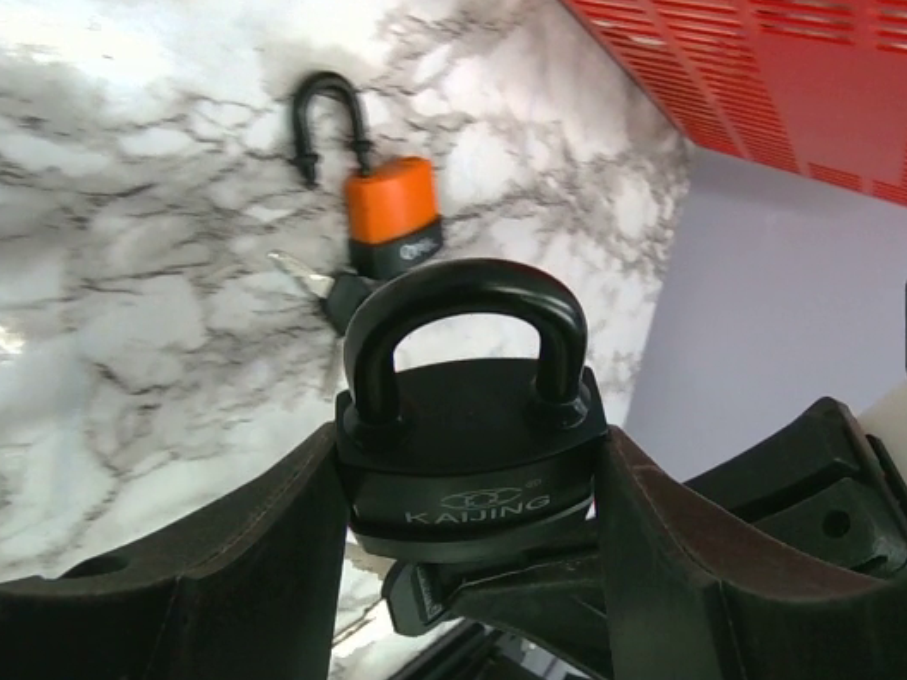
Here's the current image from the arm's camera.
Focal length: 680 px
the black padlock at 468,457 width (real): 53 mm
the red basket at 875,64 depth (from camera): 292 mm
